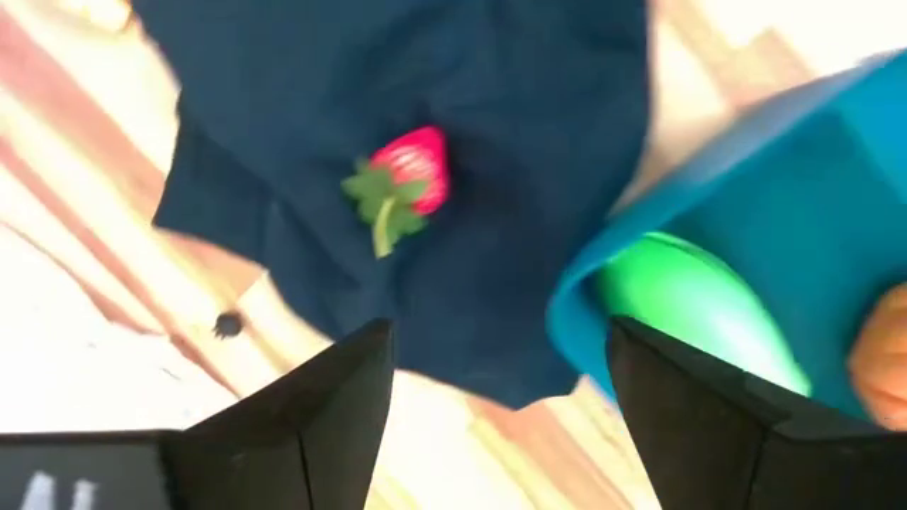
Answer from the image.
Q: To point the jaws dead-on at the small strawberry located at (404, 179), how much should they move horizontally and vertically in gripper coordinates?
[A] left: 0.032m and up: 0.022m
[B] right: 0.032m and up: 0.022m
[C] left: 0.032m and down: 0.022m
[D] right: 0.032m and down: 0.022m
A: A
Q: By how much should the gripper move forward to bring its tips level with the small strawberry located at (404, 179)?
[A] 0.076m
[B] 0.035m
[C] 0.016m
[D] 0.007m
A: A
